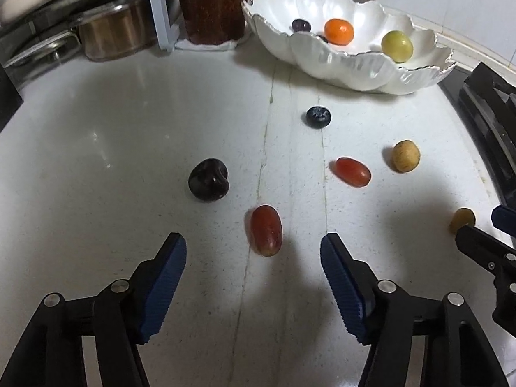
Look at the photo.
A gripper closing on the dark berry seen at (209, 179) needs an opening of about 1.0 in.
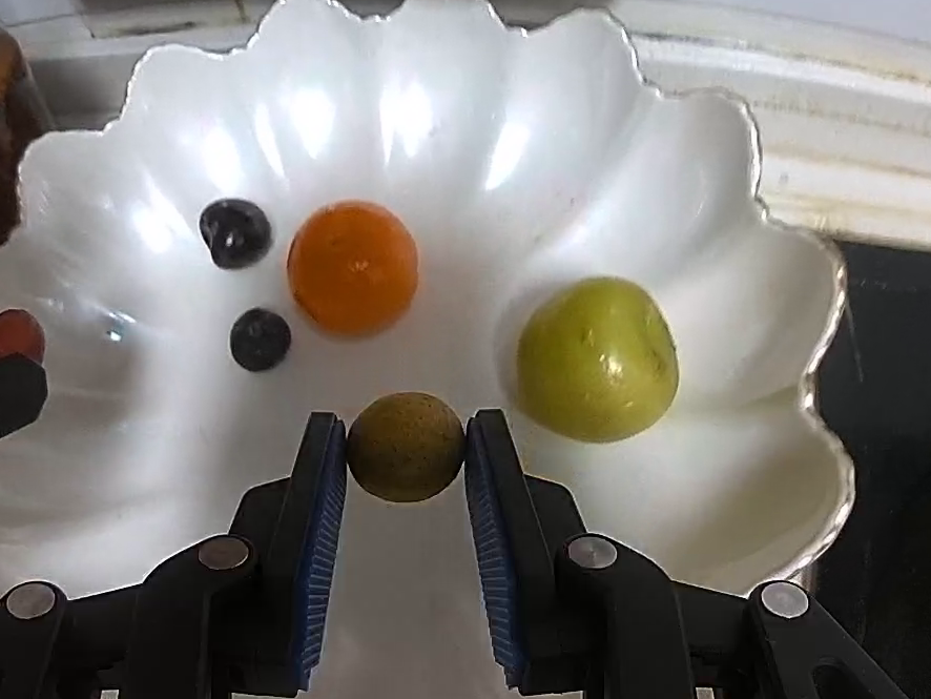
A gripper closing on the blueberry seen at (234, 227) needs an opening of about 1.0 in.
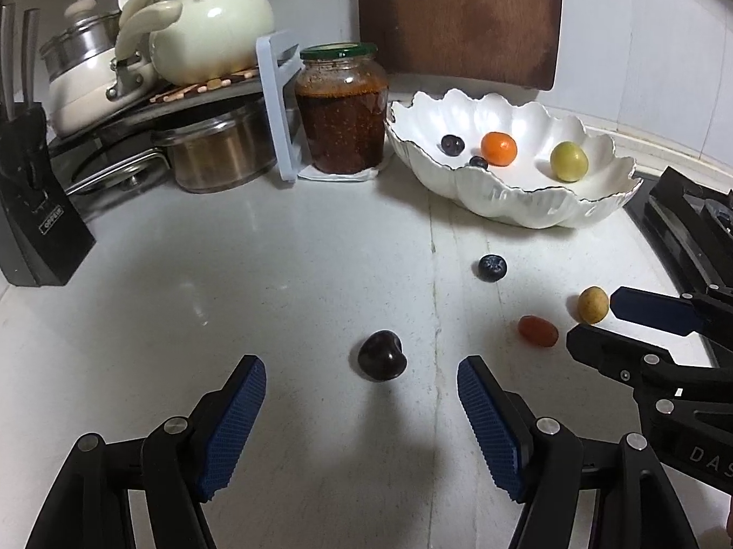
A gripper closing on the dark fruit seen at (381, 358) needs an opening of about 1.0 in.
